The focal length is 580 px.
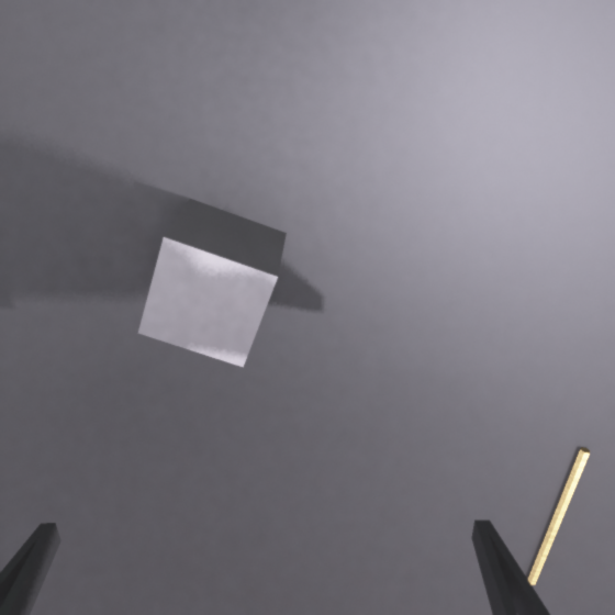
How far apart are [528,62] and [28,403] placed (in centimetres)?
18.0

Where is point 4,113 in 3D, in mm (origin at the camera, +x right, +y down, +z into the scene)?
(-77, -49, 149)

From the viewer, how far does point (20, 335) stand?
0.18m

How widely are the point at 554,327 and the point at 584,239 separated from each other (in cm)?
2.8

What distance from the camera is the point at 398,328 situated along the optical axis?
0.17 m

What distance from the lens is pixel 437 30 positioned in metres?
0.14

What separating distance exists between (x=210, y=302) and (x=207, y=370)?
4.9 cm

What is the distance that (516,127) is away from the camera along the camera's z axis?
145 mm

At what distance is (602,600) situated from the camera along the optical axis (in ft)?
0.76

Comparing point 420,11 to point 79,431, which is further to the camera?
point 79,431

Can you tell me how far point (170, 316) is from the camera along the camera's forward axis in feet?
0.47

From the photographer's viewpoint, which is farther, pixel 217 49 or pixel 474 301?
pixel 474 301

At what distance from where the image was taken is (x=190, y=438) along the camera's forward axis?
0.20m

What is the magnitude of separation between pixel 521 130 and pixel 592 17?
0.03 meters

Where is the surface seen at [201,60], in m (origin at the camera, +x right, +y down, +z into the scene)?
(-0.026, -0.059, 0.141)

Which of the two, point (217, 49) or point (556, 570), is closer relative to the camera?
point (217, 49)

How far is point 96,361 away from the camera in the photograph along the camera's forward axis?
0.18 m
